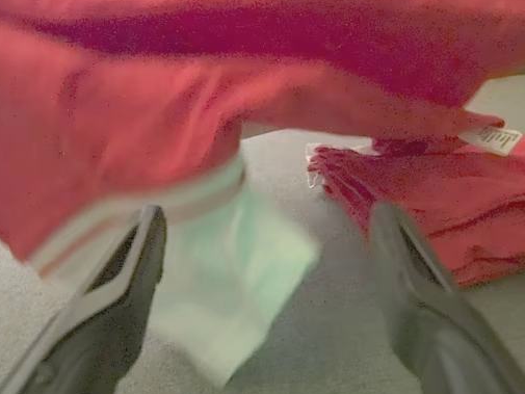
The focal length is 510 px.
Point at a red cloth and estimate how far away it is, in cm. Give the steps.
Pixel: (515, 210)
Opposite edges: (496, 155), (502, 276)
Span in pixels = sqrt((502 - 496)^2 + (276 - 155)^2) = 121 px
Actual span ≈ 7.0 cm
Depth = focal length * actual span / span in pixels = 510 * 7.0 / 121 = 29.5 cm
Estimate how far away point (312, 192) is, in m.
0.40
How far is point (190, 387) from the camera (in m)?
0.27
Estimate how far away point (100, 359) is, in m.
0.07
